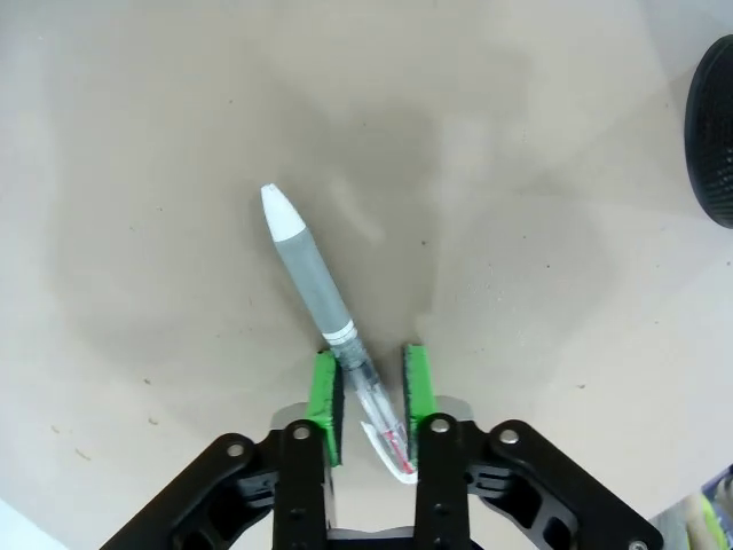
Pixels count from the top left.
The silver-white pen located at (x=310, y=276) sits 12.8 cm from the camera.
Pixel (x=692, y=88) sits 10.3 cm from the camera.
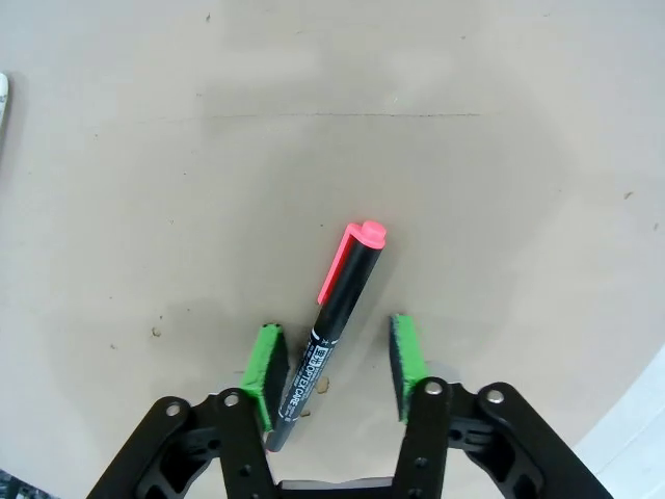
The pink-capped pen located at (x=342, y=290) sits 13.1 cm from the camera.
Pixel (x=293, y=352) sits 15.6 cm from the camera.
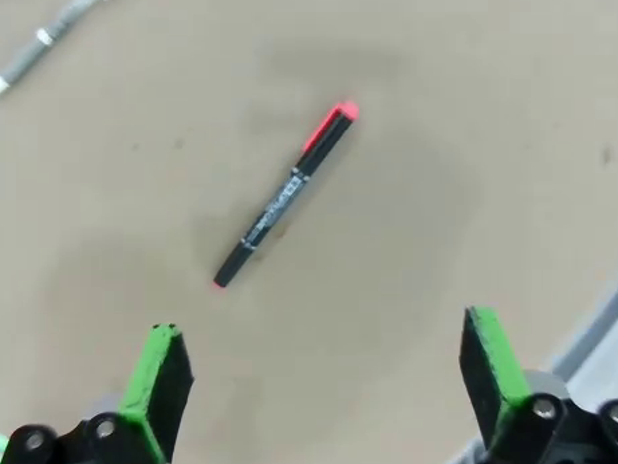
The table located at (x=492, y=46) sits 26.7 cm from the camera.
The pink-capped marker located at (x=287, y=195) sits 27.6 cm from the camera.
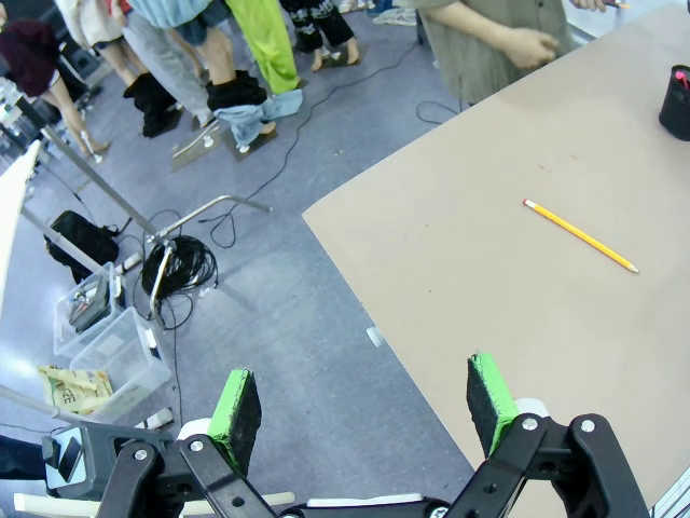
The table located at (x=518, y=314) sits 41.4 cm from the camera.
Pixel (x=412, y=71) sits 213.2 cm from the camera.
